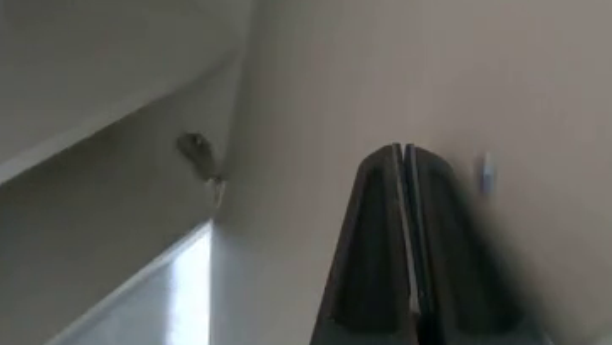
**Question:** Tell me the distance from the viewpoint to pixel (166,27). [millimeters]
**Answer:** 506 mm

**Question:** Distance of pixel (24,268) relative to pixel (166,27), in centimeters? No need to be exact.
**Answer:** 30 cm

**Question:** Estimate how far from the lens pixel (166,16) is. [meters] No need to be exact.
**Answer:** 0.52 m

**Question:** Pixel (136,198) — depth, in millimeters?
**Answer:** 692 mm

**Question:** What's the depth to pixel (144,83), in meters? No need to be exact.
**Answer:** 0.45 m

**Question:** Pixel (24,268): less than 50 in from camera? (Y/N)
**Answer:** Y

